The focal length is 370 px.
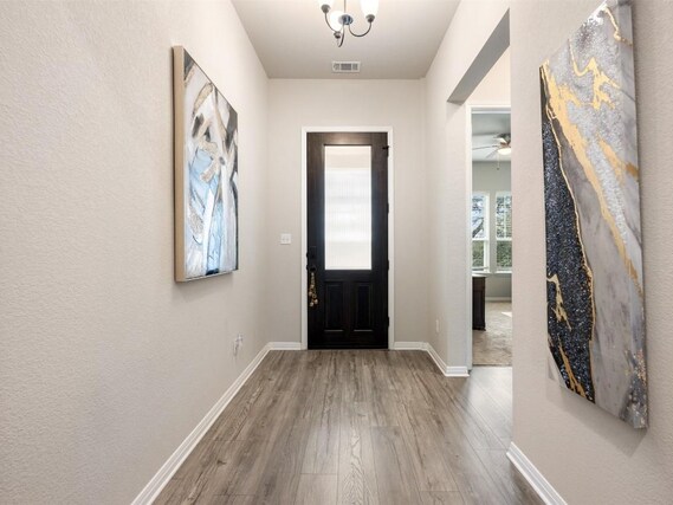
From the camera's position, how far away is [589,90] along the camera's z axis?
1.18 m

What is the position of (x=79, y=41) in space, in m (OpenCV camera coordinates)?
(-0.82, -0.67, 1.21)

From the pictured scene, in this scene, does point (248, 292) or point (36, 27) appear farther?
point (248, 292)

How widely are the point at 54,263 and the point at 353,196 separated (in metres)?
3.11

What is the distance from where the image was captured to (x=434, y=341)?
3613 mm

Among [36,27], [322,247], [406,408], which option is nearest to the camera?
[36,27]

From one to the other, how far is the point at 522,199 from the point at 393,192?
7.39 ft

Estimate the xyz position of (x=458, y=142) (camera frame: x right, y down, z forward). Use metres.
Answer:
(1.05, -0.94, 3.11)

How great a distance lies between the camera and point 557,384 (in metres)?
1.45

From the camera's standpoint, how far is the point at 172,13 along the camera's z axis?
184 centimetres

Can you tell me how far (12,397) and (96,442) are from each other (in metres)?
0.40

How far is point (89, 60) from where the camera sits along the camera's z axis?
4.10 ft

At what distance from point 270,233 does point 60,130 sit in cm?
287

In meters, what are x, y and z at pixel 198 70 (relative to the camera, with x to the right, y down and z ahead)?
(-0.74, -0.98, 2.02)

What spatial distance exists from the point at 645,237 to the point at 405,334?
3097 mm

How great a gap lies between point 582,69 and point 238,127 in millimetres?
2385

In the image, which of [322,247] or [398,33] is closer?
[398,33]

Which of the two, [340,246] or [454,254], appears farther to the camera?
[340,246]

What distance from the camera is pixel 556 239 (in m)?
1.40

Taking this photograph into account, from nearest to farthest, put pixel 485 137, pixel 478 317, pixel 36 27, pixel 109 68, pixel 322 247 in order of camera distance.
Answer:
pixel 36 27
pixel 109 68
pixel 322 247
pixel 478 317
pixel 485 137

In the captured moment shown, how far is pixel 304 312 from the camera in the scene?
3989mm

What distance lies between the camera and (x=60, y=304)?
3.71 feet

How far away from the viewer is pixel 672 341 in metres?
0.93
